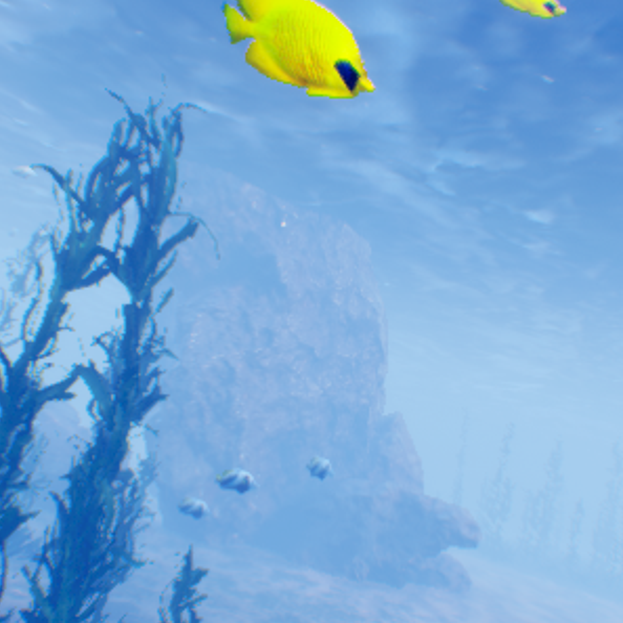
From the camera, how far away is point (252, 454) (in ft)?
74.0

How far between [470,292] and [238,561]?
18102mm

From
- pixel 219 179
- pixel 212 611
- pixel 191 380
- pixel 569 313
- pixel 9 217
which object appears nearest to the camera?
pixel 212 611

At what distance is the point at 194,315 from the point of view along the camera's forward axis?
930 inches

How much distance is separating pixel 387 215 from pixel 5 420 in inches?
754

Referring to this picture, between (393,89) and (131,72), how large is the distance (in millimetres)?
7677

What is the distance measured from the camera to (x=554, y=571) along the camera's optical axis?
118 feet

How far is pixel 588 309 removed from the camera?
30.1 metres

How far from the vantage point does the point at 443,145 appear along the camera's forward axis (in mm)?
18804

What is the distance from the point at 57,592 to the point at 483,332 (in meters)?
35.0

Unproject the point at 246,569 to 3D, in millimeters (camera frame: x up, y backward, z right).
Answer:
(-7450, -18971, -1804)

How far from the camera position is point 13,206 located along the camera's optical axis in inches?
1536

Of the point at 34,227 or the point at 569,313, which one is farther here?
the point at 34,227

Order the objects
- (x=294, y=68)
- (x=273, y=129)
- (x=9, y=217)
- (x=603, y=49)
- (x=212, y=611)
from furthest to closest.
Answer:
1. (x=9, y=217)
2. (x=273, y=129)
3. (x=212, y=611)
4. (x=603, y=49)
5. (x=294, y=68)

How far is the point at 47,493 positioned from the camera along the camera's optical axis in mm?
21477

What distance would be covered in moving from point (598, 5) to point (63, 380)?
435 inches

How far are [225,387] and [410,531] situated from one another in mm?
7833

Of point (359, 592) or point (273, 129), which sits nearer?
point (359, 592)

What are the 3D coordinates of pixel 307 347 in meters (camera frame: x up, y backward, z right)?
(-1.42, -25.10, -0.06)

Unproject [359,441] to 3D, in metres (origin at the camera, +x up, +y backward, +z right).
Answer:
(-5.12, -25.69, 1.95)

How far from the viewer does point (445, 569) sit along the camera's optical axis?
23.1 m

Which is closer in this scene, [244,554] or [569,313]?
[244,554]

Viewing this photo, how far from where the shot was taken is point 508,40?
13.8 m
